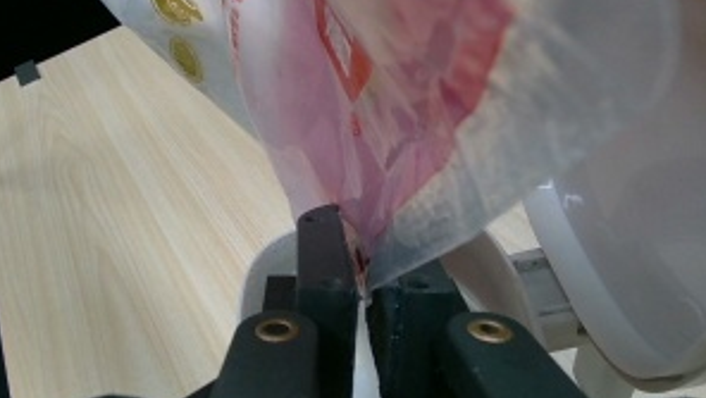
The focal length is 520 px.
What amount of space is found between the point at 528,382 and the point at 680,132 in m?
0.044

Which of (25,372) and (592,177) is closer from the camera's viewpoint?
(592,177)

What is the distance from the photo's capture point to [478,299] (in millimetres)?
133

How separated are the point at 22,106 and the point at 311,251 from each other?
47.2 cm

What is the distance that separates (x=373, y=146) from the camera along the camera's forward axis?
10.0 cm

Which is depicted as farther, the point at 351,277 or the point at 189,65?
the point at 189,65

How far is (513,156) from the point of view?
0.082 m

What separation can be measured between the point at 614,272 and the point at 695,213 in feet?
0.090

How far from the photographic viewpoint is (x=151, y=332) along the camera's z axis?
0.261 metres

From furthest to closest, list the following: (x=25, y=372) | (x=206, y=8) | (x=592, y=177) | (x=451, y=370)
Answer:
(x=25, y=372)
(x=206, y=8)
(x=592, y=177)
(x=451, y=370)

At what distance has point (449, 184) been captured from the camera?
8.7 cm

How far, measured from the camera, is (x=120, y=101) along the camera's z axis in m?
0.423

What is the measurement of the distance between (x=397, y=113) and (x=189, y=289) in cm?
21.7

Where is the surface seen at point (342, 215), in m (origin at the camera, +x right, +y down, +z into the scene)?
(-0.003, 0.004, 0.113)

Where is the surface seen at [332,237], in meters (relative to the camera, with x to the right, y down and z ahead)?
(-0.004, 0.007, 0.095)

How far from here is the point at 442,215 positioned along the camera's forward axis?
8.9 cm

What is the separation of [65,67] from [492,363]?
0.533m

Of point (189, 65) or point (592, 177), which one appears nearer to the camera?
point (592, 177)

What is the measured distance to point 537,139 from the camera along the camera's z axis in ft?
0.263

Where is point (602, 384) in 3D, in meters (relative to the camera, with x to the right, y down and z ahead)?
(0.072, 0.054, 0.153)

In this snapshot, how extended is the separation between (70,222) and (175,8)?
0.788 feet

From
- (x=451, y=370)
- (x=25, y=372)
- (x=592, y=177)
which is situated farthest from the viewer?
(x=25, y=372)

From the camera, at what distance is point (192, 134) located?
37.4cm
